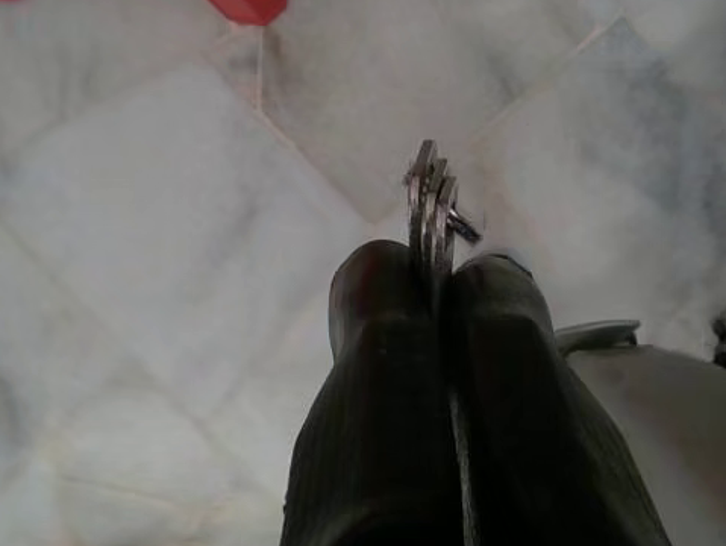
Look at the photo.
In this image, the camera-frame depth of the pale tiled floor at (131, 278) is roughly 68.5 cm.
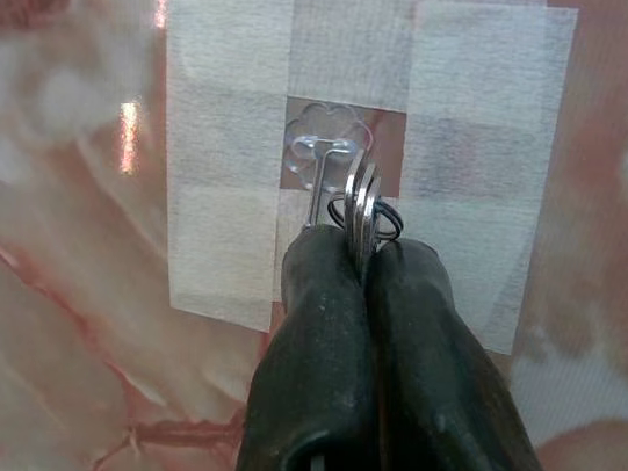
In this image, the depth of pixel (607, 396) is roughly 12.5 cm.
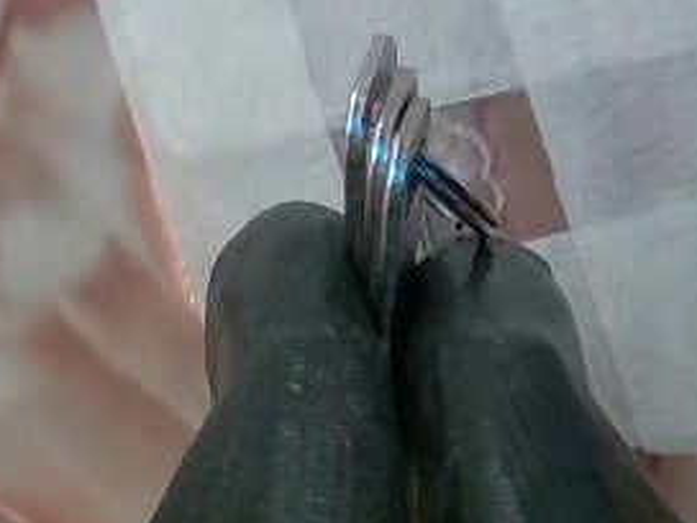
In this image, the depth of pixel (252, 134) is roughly 16.4 cm.
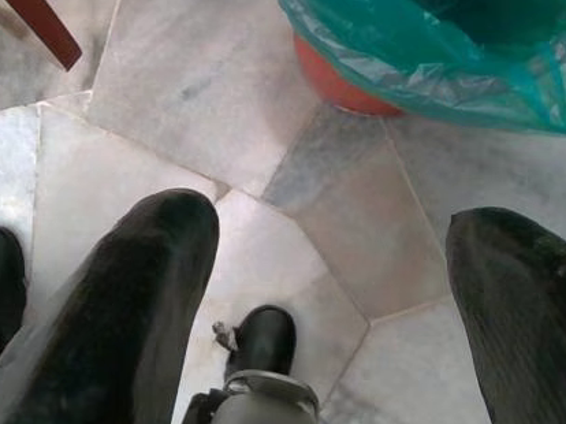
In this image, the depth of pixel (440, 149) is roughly 66.3 cm.
